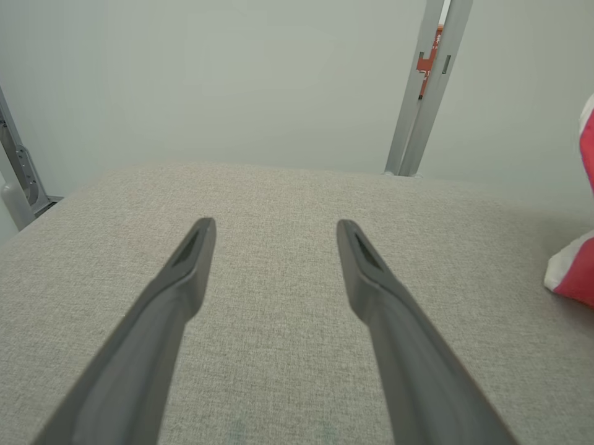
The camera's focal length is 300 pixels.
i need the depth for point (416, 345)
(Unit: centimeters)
6.6

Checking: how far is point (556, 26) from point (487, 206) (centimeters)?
46.4

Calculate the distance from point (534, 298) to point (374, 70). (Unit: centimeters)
52.2

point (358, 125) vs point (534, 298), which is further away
point (358, 125)

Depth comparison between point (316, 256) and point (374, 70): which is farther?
point (374, 70)

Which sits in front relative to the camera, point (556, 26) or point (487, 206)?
point (487, 206)

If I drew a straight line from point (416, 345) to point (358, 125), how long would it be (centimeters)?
67.9

